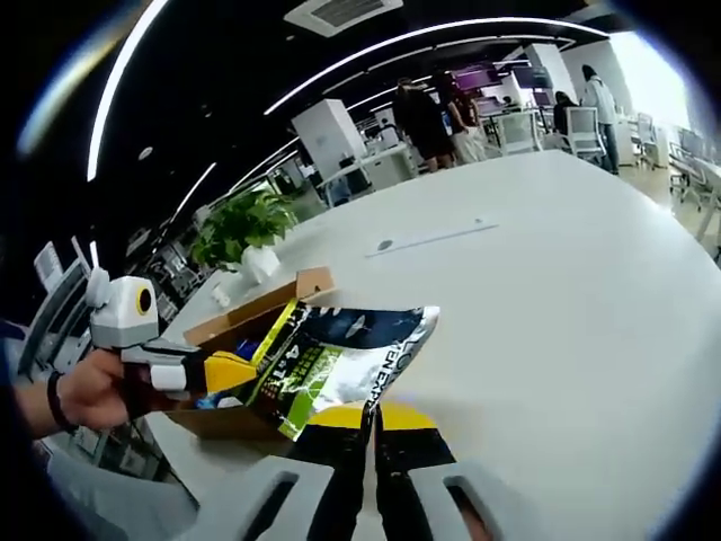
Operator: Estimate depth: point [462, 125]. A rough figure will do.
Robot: 79 inches
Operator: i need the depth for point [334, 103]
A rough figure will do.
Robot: 161 inches
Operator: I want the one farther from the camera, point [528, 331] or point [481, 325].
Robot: Point [481, 325]
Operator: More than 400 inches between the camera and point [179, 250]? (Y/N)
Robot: N
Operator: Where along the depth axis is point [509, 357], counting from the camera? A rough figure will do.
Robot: 8 inches
